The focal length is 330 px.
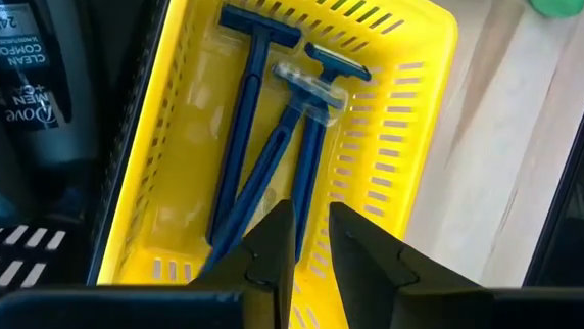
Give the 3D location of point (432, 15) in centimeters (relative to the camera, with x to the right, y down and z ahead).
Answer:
(5.9, -6.2, 13.9)

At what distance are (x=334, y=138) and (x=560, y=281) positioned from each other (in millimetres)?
265

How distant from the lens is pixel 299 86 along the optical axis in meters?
0.164

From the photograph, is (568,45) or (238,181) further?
(568,45)

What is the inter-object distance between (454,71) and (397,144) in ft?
0.343

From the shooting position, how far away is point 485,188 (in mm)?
246

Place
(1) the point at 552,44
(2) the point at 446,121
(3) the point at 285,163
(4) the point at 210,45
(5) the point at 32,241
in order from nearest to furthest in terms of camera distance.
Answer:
(5) the point at 32,241 → (4) the point at 210,45 → (3) the point at 285,163 → (2) the point at 446,121 → (1) the point at 552,44

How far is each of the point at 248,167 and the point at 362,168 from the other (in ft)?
0.186

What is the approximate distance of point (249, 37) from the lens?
0.521 feet

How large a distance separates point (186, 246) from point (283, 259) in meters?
0.104

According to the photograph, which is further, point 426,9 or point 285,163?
point 285,163

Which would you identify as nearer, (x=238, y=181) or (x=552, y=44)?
(x=238, y=181)

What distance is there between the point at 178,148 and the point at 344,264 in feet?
0.332

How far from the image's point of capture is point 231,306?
3.4 centimetres

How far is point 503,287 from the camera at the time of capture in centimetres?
27.1

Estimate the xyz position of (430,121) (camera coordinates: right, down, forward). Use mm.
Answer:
(58, -18, 142)

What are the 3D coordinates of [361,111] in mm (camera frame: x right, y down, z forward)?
(36, -27, 174)

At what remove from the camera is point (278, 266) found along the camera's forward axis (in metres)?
0.064

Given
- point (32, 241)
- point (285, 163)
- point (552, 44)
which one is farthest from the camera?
point (552, 44)

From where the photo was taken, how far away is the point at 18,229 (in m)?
0.120

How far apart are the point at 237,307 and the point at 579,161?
1.149ft

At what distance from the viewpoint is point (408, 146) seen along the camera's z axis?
0.146 metres

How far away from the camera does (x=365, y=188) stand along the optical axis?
0.527 feet
